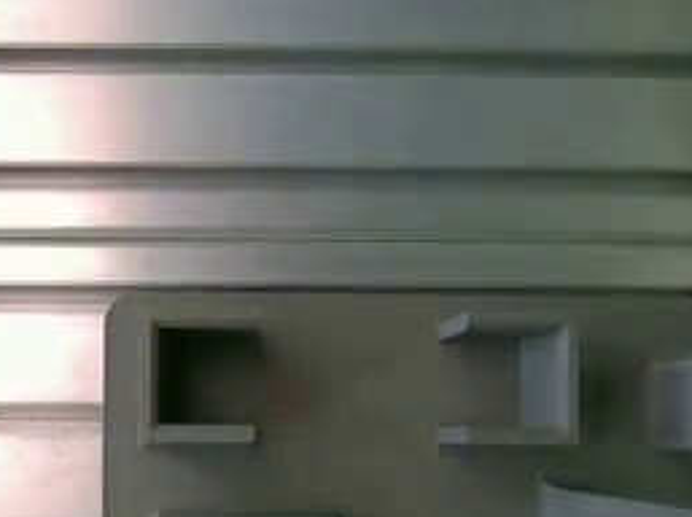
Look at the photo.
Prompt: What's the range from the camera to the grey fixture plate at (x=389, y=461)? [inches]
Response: 13.5 in, roughly.

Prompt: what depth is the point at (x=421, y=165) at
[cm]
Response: The depth is 36.7 cm.

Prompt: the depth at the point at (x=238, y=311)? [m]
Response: Close to 0.310 m.

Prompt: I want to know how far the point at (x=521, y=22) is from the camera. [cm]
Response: I'd say 37.8 cm.

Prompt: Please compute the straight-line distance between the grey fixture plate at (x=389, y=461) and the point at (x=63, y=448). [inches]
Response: It comes to 4.2 in.

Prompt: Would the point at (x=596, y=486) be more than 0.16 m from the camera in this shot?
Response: yes

